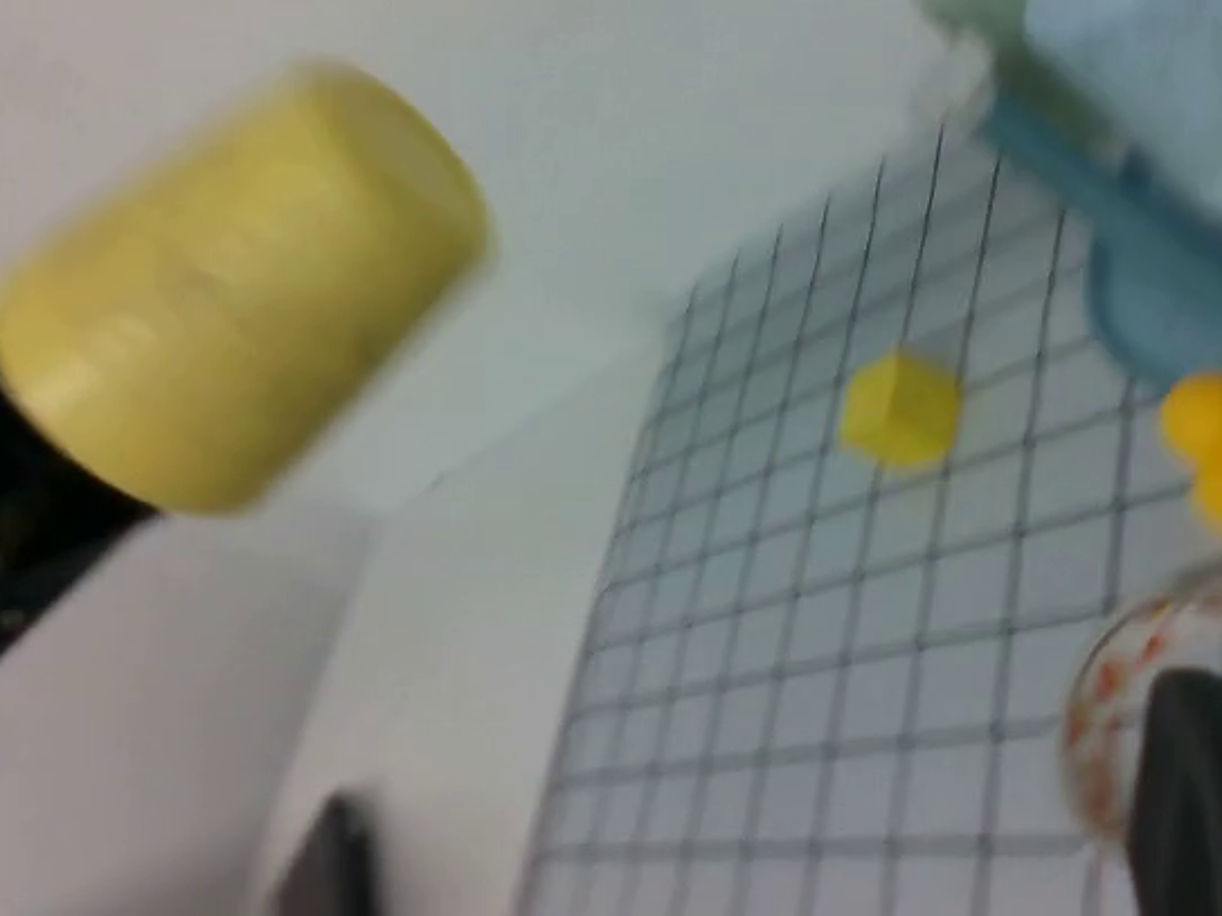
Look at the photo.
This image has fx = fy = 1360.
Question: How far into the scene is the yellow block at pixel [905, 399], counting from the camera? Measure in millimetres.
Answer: ~545 millimeters.

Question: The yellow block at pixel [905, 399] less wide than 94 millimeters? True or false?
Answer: True.

